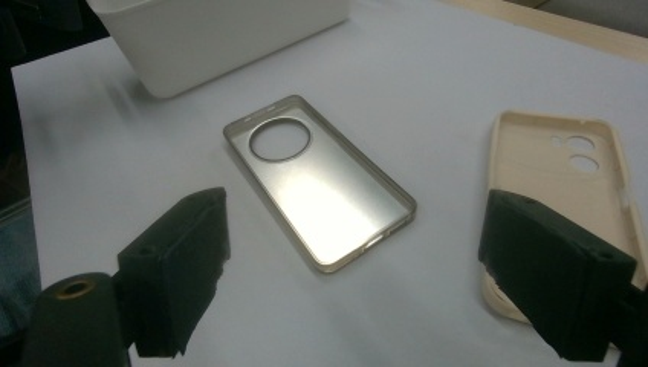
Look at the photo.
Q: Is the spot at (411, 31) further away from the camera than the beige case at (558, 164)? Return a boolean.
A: true
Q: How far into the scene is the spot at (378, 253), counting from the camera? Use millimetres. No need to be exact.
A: 207 millimetres
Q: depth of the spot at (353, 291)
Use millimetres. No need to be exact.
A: 193 millimetres
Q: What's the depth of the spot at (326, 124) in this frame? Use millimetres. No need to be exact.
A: 290 millimetres
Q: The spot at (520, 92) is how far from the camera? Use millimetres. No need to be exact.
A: 289 millimetres
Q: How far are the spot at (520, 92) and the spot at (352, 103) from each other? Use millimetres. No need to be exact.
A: 147 millimetres
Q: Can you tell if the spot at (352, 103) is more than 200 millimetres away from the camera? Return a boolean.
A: true
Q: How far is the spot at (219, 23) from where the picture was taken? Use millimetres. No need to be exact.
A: 328 millimetres
